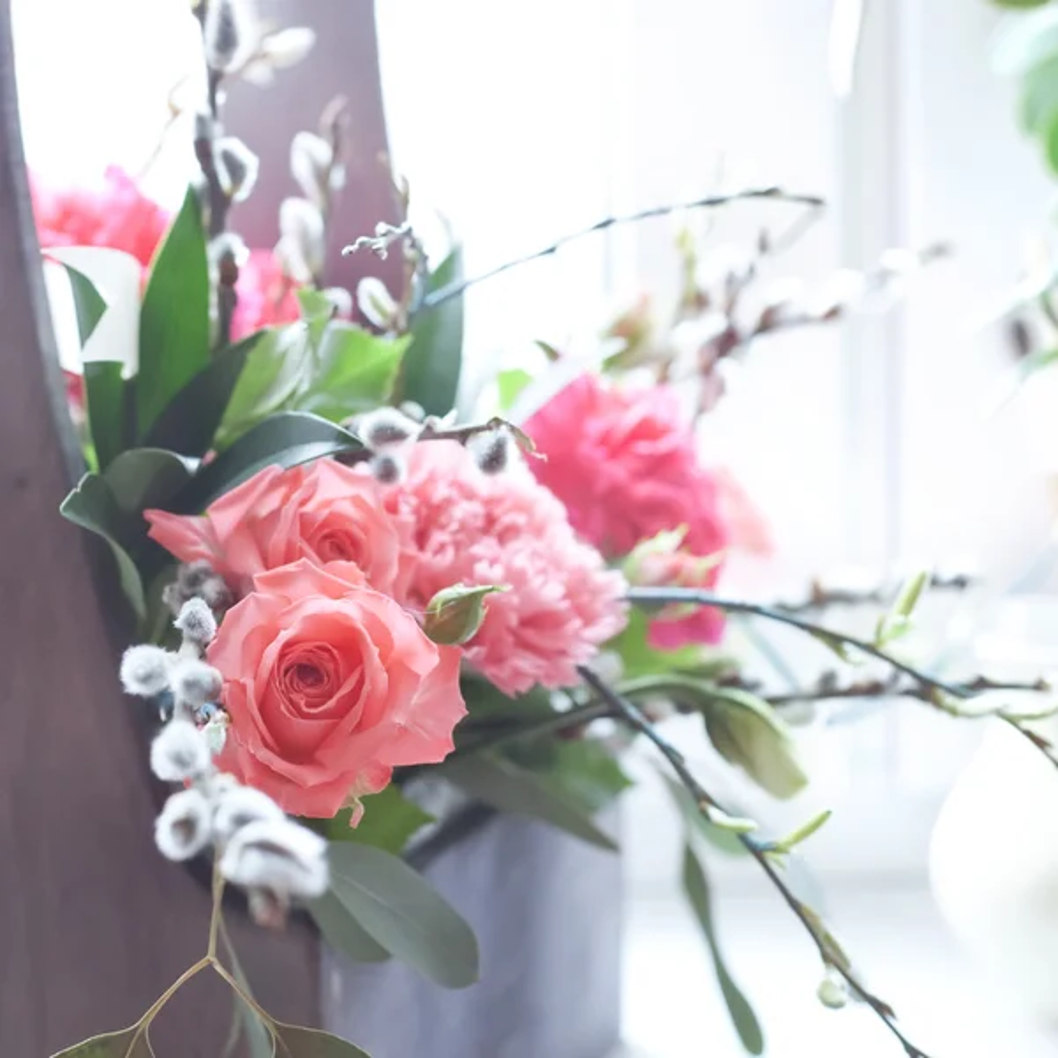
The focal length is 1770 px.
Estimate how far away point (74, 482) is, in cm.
48.5
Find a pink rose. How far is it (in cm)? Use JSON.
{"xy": [291, 526], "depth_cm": 47.7}
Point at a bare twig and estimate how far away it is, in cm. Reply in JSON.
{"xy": [623, 219], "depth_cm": 54.1}
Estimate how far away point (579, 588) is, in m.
0.53
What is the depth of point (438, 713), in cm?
47.0
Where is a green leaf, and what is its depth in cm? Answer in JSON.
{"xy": [173, 316], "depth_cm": 53.3}
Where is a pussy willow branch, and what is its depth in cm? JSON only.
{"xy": [833, 637], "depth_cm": 54.5}
